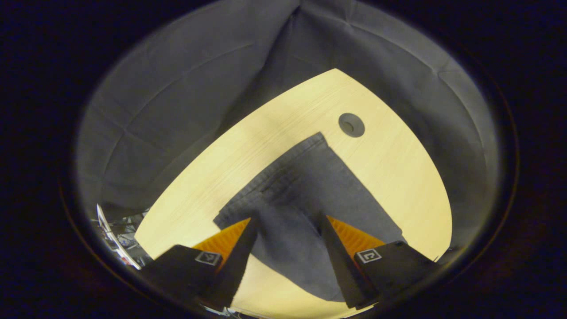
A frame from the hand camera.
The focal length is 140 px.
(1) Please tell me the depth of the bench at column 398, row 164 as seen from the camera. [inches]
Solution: 7.2 in.
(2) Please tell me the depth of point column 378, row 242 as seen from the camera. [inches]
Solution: 3.0 in.
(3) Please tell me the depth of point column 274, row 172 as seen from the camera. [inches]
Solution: 7.3 in.
